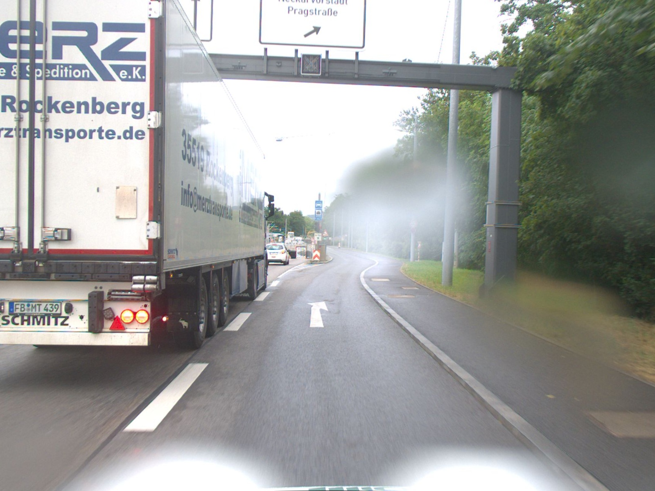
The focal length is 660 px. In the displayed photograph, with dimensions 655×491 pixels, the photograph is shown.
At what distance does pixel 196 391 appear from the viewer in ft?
22.2

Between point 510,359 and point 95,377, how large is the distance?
5068 millimetres

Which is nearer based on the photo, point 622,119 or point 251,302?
point 622,119

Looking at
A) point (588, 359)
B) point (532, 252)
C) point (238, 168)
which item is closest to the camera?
point (588, 359)

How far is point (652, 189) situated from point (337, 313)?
21.5ft

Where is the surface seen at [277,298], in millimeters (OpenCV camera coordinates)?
(-1360, 1358, 17872)

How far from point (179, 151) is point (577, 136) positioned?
10196 mm

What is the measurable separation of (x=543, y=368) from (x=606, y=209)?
7961 mm

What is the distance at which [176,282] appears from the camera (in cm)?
818

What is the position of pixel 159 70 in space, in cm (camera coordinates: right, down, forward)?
(-159, -158, 623)

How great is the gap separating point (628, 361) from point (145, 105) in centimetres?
631

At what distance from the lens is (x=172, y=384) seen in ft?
23.1

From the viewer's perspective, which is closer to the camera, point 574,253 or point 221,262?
point 221,262

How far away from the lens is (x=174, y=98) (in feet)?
22.6

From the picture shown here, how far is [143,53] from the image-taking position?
5816 millimetres

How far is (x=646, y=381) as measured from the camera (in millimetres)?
7137

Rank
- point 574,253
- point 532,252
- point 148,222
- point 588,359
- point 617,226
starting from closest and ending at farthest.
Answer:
point 148,222
point 588,359
point 617,226
point 574,253
point 532,252

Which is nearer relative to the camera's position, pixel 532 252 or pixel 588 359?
pixel 588 359

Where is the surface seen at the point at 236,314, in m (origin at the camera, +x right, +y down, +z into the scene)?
(-1.92, 1.38, 13.85)

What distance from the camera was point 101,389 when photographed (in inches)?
255

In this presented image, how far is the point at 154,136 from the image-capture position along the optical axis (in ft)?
19.9

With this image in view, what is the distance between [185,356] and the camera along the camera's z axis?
8710 mm

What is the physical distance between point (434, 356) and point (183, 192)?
13.2ft
